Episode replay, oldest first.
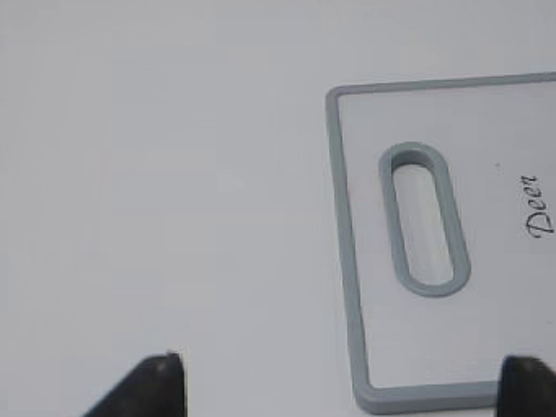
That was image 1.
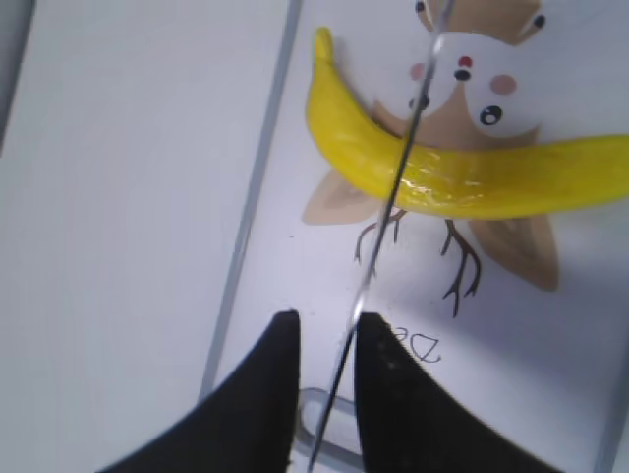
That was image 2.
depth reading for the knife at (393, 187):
23.7 cm
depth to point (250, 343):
29.4 cm
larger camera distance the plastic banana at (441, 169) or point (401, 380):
The plastic banana at (441, 169)
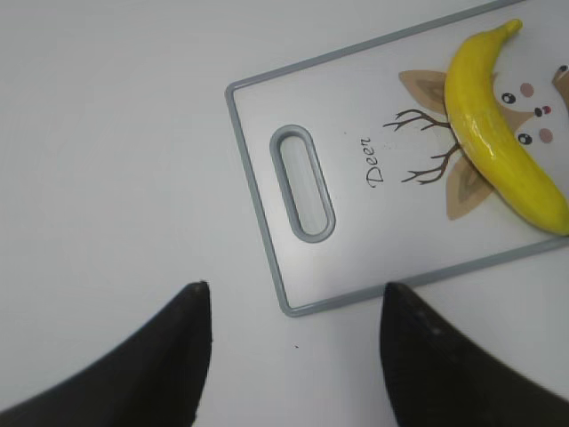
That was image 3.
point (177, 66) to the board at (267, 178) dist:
14.6 cm
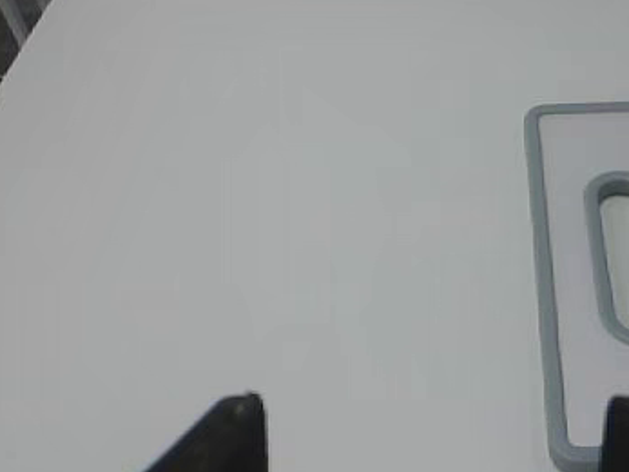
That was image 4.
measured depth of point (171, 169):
53.3 cm
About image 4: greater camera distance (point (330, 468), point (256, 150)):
Point (256, 150)
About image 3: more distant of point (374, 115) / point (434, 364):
Point (374, 115)
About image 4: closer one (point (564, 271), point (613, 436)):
Point (613, 436)
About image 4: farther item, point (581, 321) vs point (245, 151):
Point (245, 151)
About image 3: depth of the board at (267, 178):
40.0 cm
